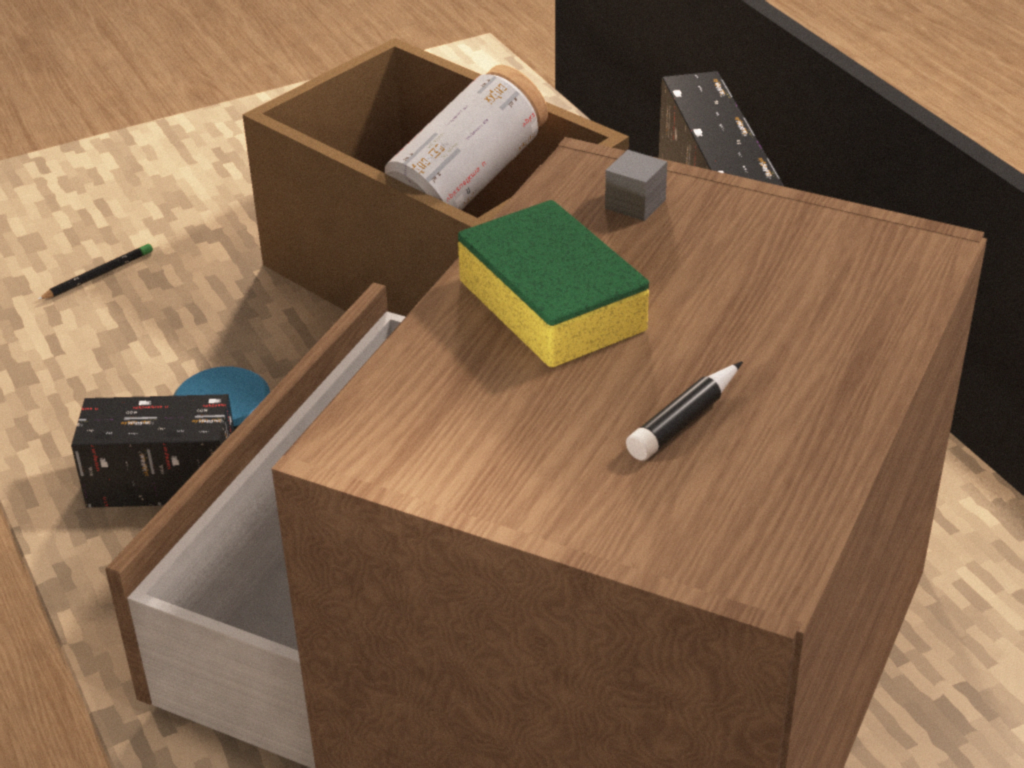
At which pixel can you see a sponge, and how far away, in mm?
(553, 282), 1011 mm

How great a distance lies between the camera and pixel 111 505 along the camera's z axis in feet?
4.519

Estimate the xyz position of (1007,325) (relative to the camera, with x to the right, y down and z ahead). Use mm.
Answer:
(440, -52, 1474)

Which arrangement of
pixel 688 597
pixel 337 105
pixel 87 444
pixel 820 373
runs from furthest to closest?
pixel 337 105 → pixel 87 444 → pixel 820 373 → pixel 688 597

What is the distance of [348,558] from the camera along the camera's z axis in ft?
3.138

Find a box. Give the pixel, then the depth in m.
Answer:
(146, 445), 1.337 m

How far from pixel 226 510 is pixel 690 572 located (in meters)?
0.449

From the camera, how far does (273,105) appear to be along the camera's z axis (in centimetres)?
155.7

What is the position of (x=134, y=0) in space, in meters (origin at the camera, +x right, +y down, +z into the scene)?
(-0.934, -0.949, 4.110)

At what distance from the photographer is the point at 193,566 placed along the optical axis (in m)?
1.182

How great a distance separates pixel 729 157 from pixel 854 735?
50.7cm

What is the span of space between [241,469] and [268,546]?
8.3 cm

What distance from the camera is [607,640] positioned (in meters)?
0.896

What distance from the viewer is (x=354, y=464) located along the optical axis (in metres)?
0.942

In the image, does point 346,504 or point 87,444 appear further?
point 87,444

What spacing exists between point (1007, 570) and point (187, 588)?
631 millimetres

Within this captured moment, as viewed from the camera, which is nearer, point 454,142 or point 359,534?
point 359,534

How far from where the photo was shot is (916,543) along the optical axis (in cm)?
120.4

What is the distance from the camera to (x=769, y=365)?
1.005m
